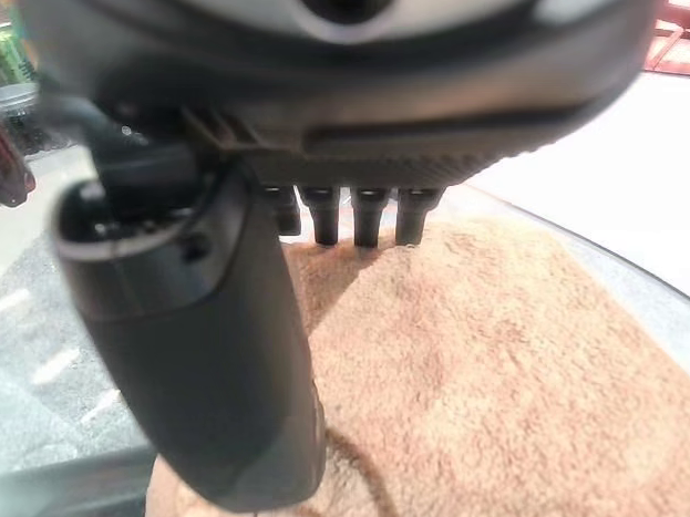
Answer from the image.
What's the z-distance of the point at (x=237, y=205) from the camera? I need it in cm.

Estimated at 5.2 centimetres.

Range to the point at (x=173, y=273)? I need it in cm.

Close to 4.5 centimetres.

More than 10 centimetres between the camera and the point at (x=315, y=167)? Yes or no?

No.

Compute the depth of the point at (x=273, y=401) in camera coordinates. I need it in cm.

The camera is 6.4 centimetres from the point at (x=273, y=401).

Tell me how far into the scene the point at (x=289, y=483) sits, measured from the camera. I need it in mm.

82 millimetres, roughly.

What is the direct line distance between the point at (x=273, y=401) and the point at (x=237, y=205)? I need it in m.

Around 0.038 metres.

